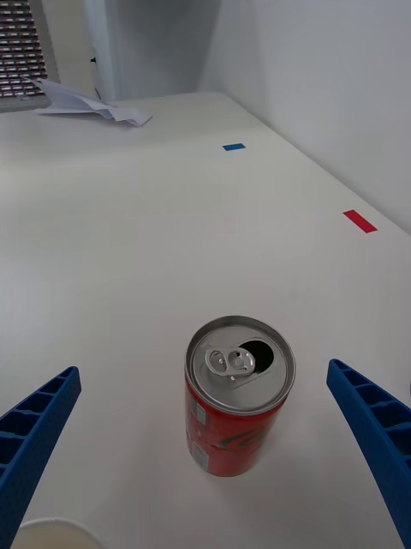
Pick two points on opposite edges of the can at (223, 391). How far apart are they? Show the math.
True size ≈ 4.6 cm
Opposite edges: (185, 373), (276, 417)
Size in the image = √((276 - 185)² + (417 - 373)²) = 101 px
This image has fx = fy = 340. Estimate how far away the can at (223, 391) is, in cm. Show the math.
Depth = focal length · true size / size in the image = 340 · 4.6 / 101 = 15.5 cm
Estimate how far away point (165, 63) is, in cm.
105.0
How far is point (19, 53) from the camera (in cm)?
236.7
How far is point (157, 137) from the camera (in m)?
0.570
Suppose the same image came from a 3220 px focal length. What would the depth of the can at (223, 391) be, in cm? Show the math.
Depth = focal length · true size / size in the image = 3220 · 4.6 / 101 = 146.7 cm
